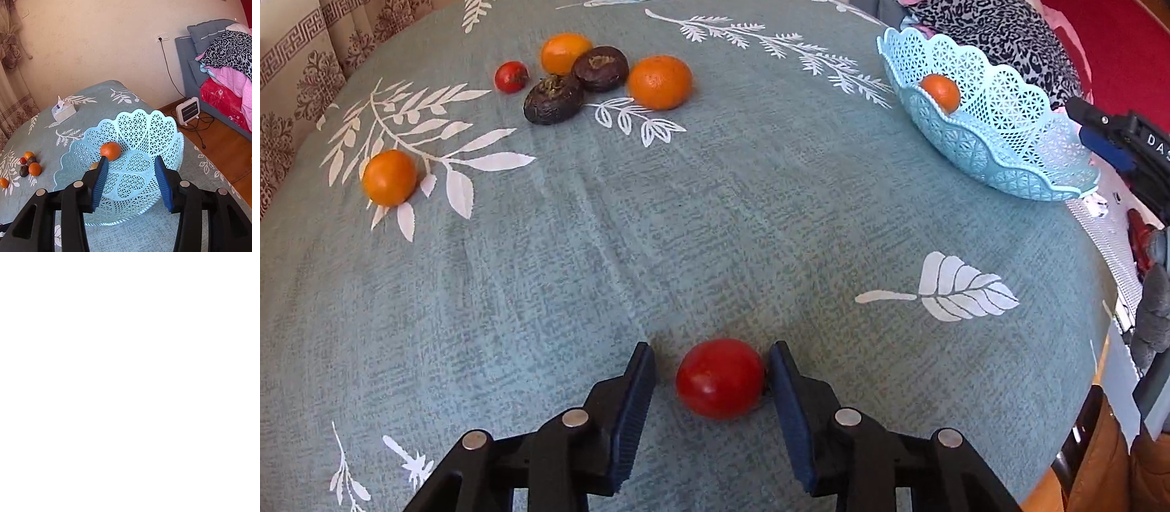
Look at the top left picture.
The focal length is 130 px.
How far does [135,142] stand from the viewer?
258mm

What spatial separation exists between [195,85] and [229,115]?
0.59m

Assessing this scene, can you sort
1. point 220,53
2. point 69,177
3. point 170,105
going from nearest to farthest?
point 69,177
point 220,53
point 170,105

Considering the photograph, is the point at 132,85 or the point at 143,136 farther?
the point at 132,85

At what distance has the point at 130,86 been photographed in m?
1.43

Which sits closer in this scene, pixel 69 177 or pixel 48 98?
pixel 69 177

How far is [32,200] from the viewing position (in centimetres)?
5.5

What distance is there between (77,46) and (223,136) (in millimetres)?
1678

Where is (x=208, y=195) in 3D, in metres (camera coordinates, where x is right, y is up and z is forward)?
(0.055, -0.047, 0.065)

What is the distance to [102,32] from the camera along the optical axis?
1059mm

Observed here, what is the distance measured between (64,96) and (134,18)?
1.14 m

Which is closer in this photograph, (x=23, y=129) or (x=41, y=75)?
(x=23, y=129)

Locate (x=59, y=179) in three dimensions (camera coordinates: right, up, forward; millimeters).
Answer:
(-115, -90, 190)

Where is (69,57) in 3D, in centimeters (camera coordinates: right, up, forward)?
(-57.4, 68.0, 109.5)

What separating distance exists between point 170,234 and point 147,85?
151.4cm

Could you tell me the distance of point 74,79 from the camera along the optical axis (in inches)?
47.84

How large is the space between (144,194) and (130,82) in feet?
4.50

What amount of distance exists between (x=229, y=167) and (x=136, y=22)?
64.84 inches

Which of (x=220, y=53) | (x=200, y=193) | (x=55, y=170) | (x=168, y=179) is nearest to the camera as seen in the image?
(x=200, y=193)

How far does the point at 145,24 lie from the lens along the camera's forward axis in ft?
3.66

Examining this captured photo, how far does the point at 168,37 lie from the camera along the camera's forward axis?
124.8 centimetres

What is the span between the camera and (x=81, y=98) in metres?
0.63

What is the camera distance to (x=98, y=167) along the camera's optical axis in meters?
0.10
